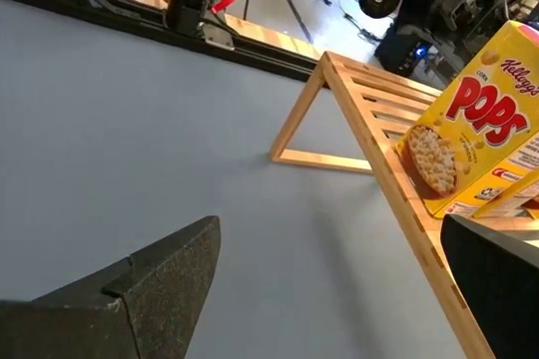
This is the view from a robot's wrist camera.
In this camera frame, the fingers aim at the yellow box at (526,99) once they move up.
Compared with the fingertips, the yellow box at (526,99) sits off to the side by 117mm right.
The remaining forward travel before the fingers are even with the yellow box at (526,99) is 96mm.
